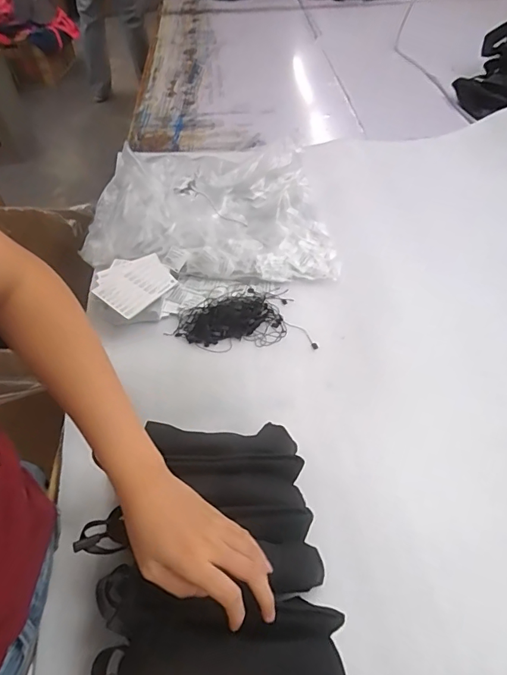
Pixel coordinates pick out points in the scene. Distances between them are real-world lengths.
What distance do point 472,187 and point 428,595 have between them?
34.25 inches

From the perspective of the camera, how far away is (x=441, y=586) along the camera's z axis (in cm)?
48.4

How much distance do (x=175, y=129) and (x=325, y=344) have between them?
78.3 cm

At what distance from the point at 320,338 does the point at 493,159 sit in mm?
686

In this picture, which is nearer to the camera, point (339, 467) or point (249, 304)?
point (339, 467)

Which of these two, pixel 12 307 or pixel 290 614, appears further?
pixel 290 614

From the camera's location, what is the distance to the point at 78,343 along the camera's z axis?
38.8 cm

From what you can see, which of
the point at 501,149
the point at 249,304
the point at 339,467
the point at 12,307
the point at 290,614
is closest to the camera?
the point at 12,307

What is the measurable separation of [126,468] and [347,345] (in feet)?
1.307

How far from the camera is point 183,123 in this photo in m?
1.156

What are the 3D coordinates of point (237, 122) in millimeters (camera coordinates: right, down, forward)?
(-42, -577, 1167)

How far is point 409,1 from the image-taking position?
5.891ft

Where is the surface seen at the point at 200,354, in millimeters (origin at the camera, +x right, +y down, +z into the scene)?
(-78, 24, 657)

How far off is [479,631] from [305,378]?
0.337 m

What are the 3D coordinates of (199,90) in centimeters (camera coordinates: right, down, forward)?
(-16.4, -75.2, 132.3)

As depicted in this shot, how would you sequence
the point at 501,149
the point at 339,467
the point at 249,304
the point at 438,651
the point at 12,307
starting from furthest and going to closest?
the point at 501,149 → the point at 249,304 → the point at 339,467 → the point at 438,651 → the point at 12,307

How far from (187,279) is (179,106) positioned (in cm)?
71.6

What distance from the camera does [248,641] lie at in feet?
1.236

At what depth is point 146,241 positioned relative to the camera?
76.2 centimetres

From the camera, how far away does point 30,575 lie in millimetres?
346

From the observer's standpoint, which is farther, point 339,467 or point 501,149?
point 501,149

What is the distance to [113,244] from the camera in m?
0.793

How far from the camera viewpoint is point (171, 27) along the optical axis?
1707 millimetres
